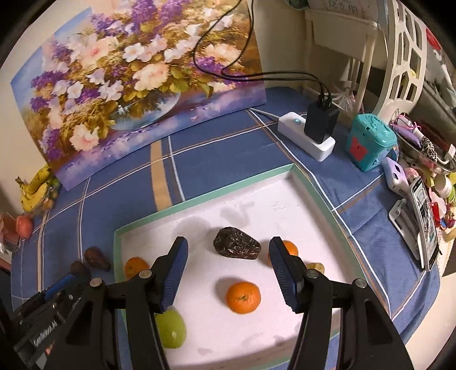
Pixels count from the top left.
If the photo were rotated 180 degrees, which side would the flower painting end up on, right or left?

right

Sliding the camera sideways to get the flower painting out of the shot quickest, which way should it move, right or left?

right

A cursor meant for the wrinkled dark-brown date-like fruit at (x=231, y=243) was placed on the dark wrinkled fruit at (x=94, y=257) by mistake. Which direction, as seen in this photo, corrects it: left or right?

right

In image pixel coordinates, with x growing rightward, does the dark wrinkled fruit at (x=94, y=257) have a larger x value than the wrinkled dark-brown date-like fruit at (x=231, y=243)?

no

